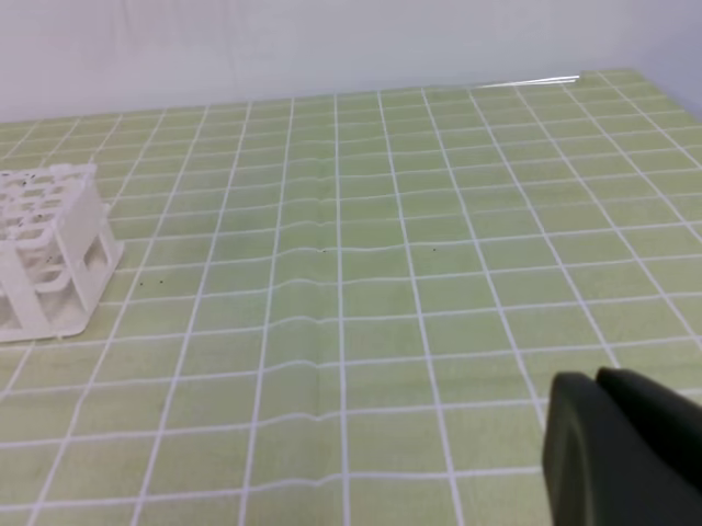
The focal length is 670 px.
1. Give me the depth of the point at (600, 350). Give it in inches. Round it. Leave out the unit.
14
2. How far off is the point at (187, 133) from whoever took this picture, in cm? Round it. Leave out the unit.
68
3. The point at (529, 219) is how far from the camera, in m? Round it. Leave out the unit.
0.48
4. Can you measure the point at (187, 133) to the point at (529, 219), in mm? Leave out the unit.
370
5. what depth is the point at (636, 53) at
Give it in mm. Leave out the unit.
725
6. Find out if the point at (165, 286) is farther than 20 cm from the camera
Yes.
